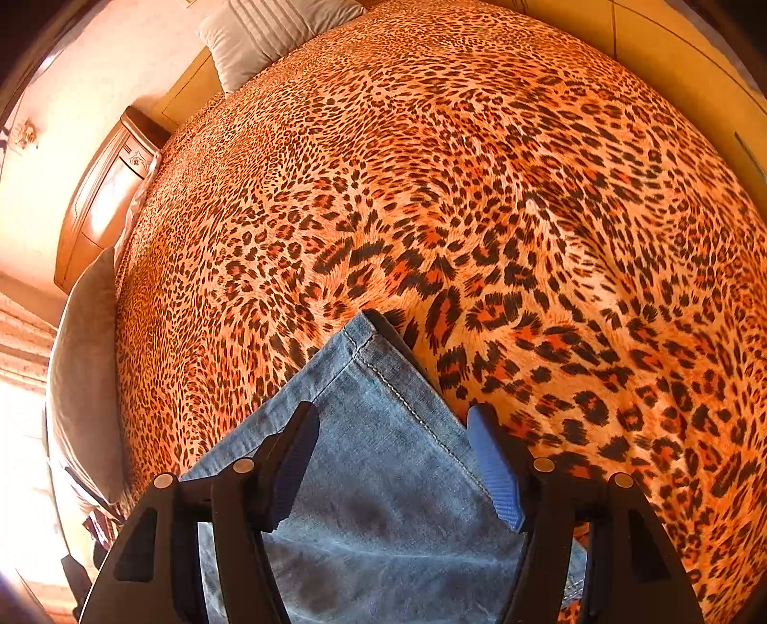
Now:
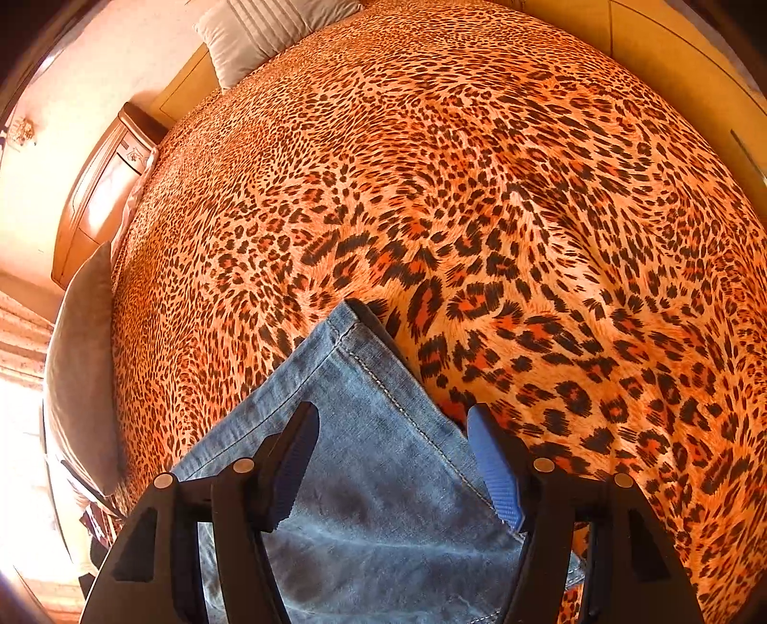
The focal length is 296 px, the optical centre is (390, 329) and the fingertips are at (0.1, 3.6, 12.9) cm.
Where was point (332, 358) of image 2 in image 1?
[349, 370]
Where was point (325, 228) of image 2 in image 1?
[337, 235]
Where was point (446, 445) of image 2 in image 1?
[466, 457]
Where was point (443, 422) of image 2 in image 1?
[463, 434]
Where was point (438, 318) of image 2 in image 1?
[457, 329]
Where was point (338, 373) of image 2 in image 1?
[355, 385]
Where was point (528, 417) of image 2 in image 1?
[547, 428]
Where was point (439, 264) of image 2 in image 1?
[456, 274]
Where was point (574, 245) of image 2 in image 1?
[590, 255]
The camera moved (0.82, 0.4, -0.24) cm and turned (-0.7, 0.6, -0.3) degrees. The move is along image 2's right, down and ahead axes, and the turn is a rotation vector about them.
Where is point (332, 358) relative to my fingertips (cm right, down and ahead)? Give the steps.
Same point in image 1: (349, 370)
Lens distortion: small
Corrected for the turn = (349, 370) rotated by (0.7, -0.6, 0.3) degrees = (346, 366)
Shift in x = 346 - 332 = 14 px
Pixels from centre = 346 - 390 = -44 px
Depth = (focal length · move right - pixels from centre · move ahead) / shift = (296 · 0.82 - (-44) · (-0.24)) / 14 = (242.72 - 10.56) / 14 = 232.16 / 14 = 16.6 cm
Right of the camera = (x - centre x) · depth / focal length = (332 - 390) · 16.6 / 296 = -3.3 cm
Down from the camera = (y - centre y) · depth / focal length = (358 - 329) · 16.6 / 296 = 1.6 cm
Offset = (right, down, depth) - fingertips = (-3.3, 1.6, 16.6) - (0.1, 3.6, 12.9) = (-3.4, -2.0, 3.7) cm
Between the fingers? no
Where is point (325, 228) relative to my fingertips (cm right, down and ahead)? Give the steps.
Same point in image 1: (337, 235)
Lens distortion: small
Corrected for the turn = (337, 235) rotated by (0.7, -0.6, 0.3) degrees = (334, 231)
Shift in x = 334 - 325 = 9 px, too small to triangulate
Depth by eye ≈ 20.2 cm
Right of the camera ≈ -4.7 cm
Down from the camera ≈ -7.4 cm
Offset = (right, down, depth) - fingertips = (-4.7, -7.4, 20.2) - (0.1, 3.6, 12.9) = (-4.8, -11.0, 7.3) cm
Between the fingers? no
